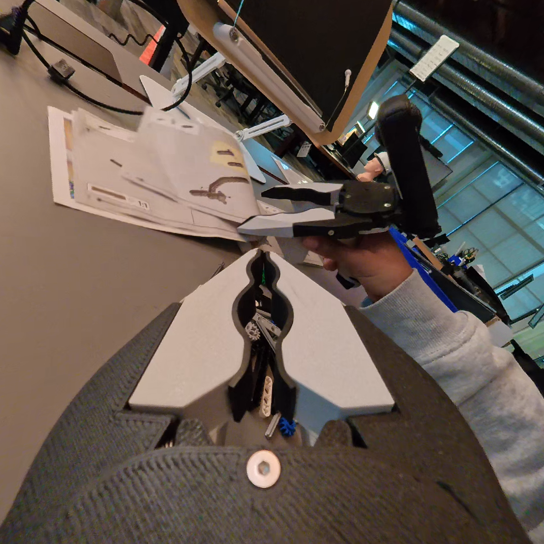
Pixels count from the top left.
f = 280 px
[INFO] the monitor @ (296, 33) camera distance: 37.4 cm
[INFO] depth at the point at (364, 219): 26.2 cm
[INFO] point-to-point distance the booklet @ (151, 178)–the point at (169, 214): 4.6 cm
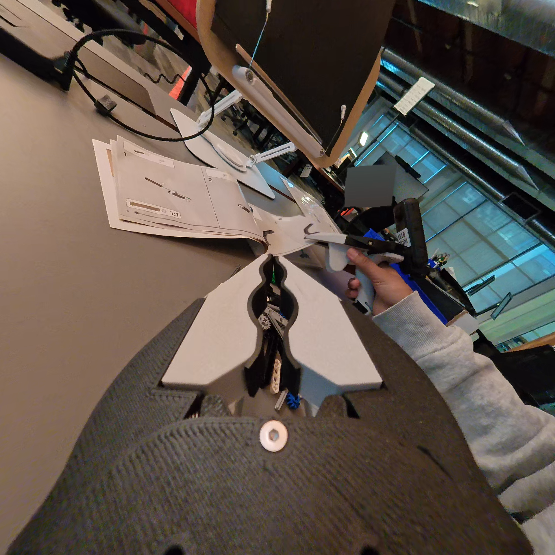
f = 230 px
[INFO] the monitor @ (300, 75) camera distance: 36.7 cm
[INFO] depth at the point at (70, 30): 35.7 cm
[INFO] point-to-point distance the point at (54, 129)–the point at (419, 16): 598.6 cm
